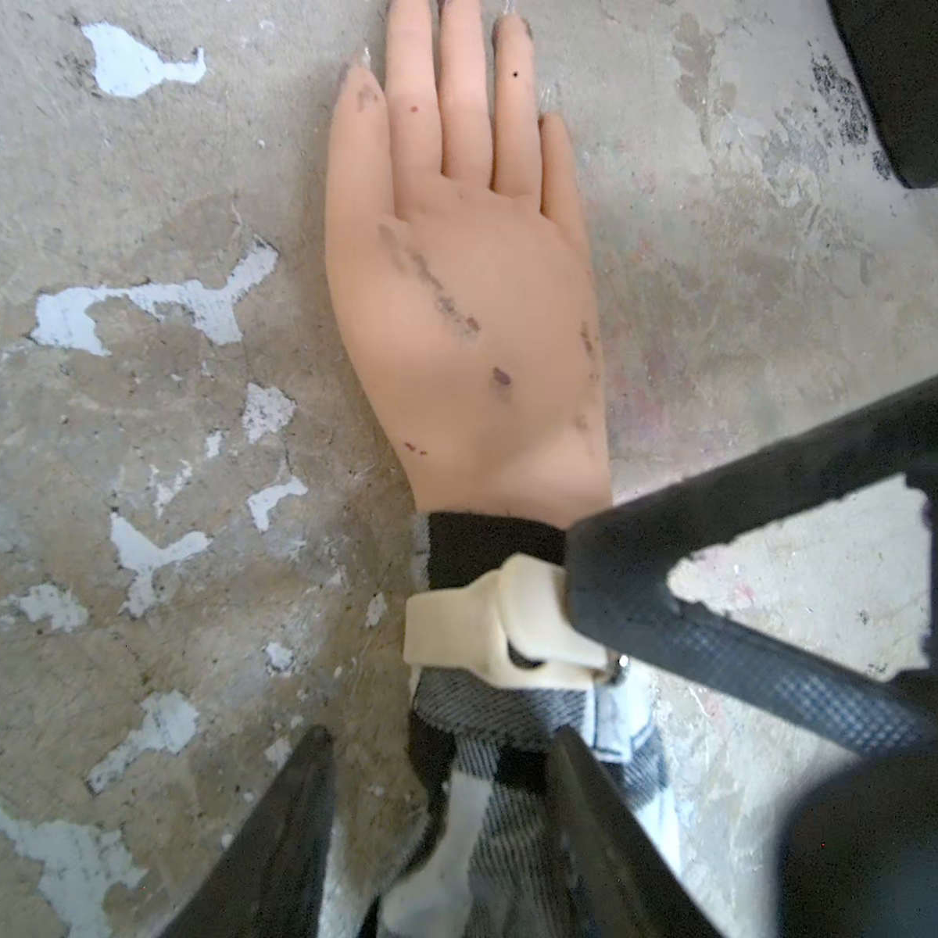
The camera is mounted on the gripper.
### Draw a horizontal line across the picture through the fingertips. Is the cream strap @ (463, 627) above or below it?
above

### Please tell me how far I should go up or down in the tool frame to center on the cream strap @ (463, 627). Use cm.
up 1.3

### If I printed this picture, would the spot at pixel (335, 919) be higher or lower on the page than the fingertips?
lower

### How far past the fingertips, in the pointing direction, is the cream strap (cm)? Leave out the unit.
1.8

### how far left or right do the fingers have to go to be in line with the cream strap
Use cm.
right 0.4

